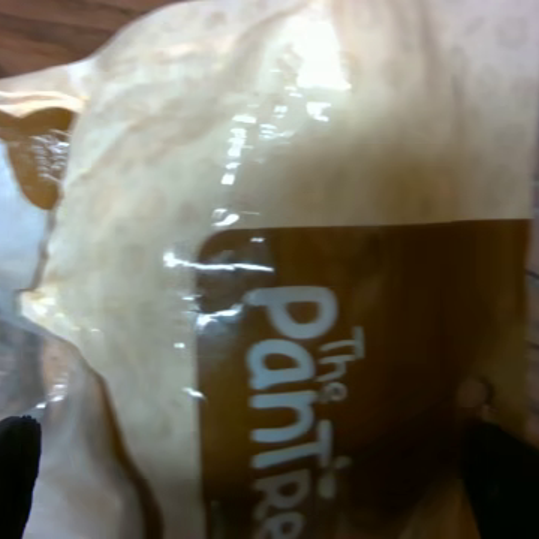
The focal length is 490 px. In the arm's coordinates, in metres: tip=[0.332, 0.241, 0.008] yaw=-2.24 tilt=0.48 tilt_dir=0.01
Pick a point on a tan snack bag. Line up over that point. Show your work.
Tan snack bag: pixel (280, 286)
Spot straight below the gripper: (253, 445)
Offset right in the picture ≈ 0.009 m
Offset up in the picture ≈ 0.032 m
Picture right, in the arm's axes = (cos(yaw), sin(yaw)) = (cos(-2.24), sin(-2.24)) = (-0.620, -0.784)
Picture up, in the arm's axes = (-sin(yaw), cos(yaw)) = (0.784, -0.620)
Move = offset right × picture right + offset up × picture up = 0.009 × (-0.620, -0.784) + 0.032 × (0.784, -0.620) = (0.020, -0.027) m
Goal = tip + move = (0.332, 0.241) + (0.020, -0.027) = (0.352, 0.214) m
Length of the move = √(0.020² + (-0.027)²) = 0.034 m
Lined up before moving (within 0.02 m)? 0.034 ≥ 0.02, so no
